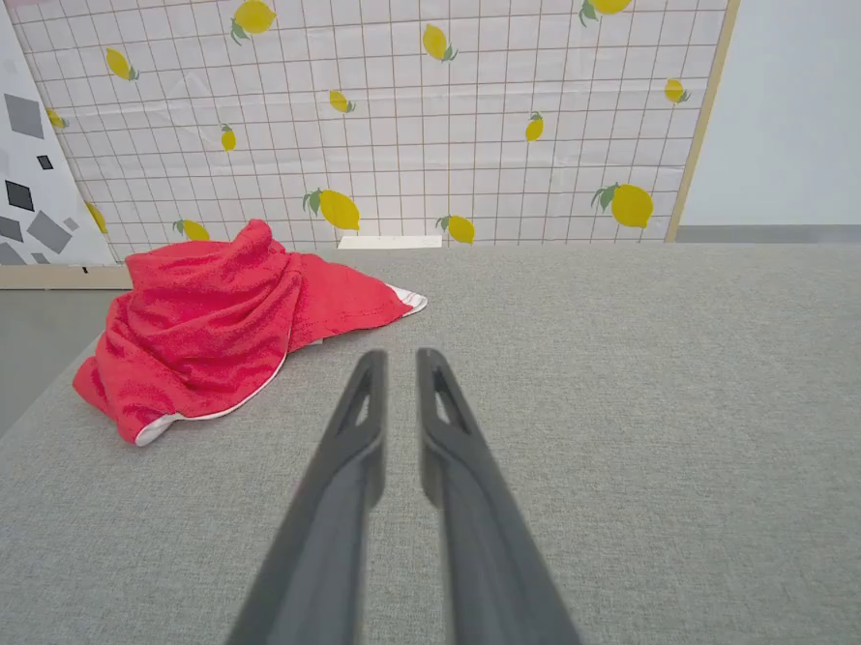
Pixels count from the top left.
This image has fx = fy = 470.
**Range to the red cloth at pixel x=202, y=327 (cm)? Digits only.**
30.8

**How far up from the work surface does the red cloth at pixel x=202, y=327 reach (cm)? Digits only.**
7.7

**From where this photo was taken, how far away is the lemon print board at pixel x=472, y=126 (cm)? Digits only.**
86.1

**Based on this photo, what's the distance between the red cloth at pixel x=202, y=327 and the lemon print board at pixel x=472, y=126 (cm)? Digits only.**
72.3

